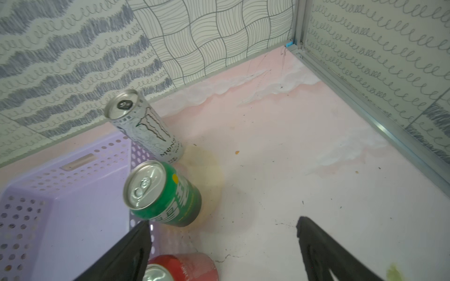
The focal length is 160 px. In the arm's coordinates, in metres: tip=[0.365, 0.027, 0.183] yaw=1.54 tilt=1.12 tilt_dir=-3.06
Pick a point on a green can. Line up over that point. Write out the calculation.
Green can: pixel (161, 197)
Where the gripper would land: (250, 248)
Gap right in the image ≈ -0.083 m
Gap up in the image ≈ 0.037 m
Image right, in the arm's axes = (cos(yaw), sin(yaw)) = (cos(1.54), sin(1.54)) = (0.031, 1.000)
Image up, in the arm's axes = (-sin(yaw), cos(yaw)) = (-1.000, 0.031)
Move = gap right × image right + gap up × image up = -0.083 × (0.031, 1.000) + 0.037 × (-1.000, 0.031) = (-0.040, -0.082) m
New position = tip + move = (0.365, 0.027) + (-0.040, -0.082) = (0.325, -0.055) m
Distance to move = √((-0.040)² + (-0.082)²) = 0.091 m
Lined up before moving (within 0.02 m)? 0.091 ≥ 0.02, so no
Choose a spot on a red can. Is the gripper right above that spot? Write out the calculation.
Red can: pixel (185, 266)
Where the gripper would land: (250, 248)
Gap right in the image ≈ -0.053 m
Gap up in the image ≈ -0.019 m
Image right, in the arm's axes = (cos(yaw), sin(yaw)) = (cos(1.54), sin(1.54)) = (0.031, 1.000)
Image up, in the arm's axes = (-sin(yaw), cos(yaw)) = (-1.000, 0.031)
Move = gap right × image right + gap up × image up = -0.053 × (0.031, 1.000) + (-0.019) × (-1.000, 0.031) = (0.017, -0.054) m
New position = tip + move = (0.365, 0.027) + (0.017, -0.054) = (0.382, -0.027) m
Distance to move = √(0.017² + (-0.054)²) = 0.057 m
Lined up (within 0.02 m)? 0.057 ≥ 0.02, so no
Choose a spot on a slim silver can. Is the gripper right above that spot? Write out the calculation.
Slim silver can: pixel (129, 111)
Where the gripper would land: (250, 248)
Gap right in the image ≈ -0.134 m
Gap up in the image ≈ 0.135 m
Image right, in the arm's axes = (cos(yaw), sin(yaw)) = (cos(1.54), sin(1.54)) = (0.031, 1.000)
Image up, in the arm's axes = (-sin(yaw), cos(yaw)) = (-1.000, 0.031)
Move = gap right × image right + gap up × image up = -0.134 × (0.031, 1.000) + 0.135 × (-1.000, 0.031) = (-0.139, -0.130) m
New position = tip + move = (0.365, 0.027) + (-0.139, -0.130) = (0.226, -0.103) m
Distance to move = √((-0.139)² + (-0.130)²) = 0.190 m
Lined up (within 0.02 m)? 0.190 ≥ 0.02, so no
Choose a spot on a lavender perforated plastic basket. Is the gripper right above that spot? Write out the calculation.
Lavender perforated plastic basket: pixel (66, 217)
Where the gripper would land: (250, 248)
Gap right in the image ≈ -0.366 m
Gap up in the image ≈ 0.051 m
Image right, in the arm's axes = (cos(yaw), sin(yaw)) = (cos(1.54), sin(1.54)) = (0.031, 1.000)
Image up, in the arm's axes = (-sin(yaw), cos(yaw)) = (-1.000, 0.031)
Move = gap right × image right + gap up × image up = -0.366 × (0.031, 1.000) + 0.051 × (-1.000, 0.031) = (-0.062, -0.364) m
New position = tip + move = (0.365, 0.027) + (-0.062, -0.364) = (0.303, -0.337) m
Distance to move = √((-0.062)² + (-0.364)²) = 0.369 m
Lined up (within 0.02 m)? 0.369 ≥ 0.02, so no
